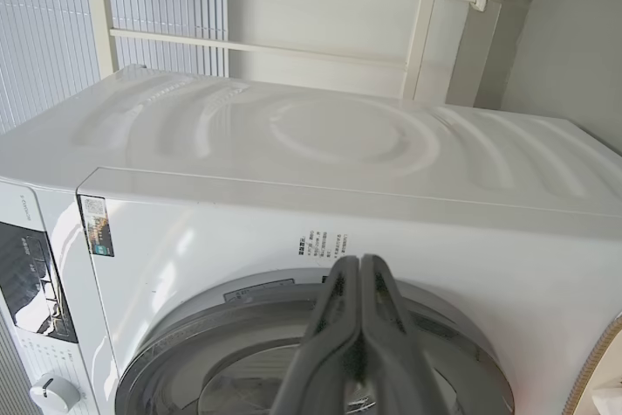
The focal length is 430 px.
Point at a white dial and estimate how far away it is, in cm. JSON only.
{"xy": [54, 394], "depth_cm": 53.3}
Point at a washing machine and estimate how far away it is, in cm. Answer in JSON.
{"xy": [170, 204], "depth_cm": 40.5}
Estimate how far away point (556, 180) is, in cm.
54.8
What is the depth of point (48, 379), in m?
0.53
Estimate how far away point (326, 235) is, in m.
0.43
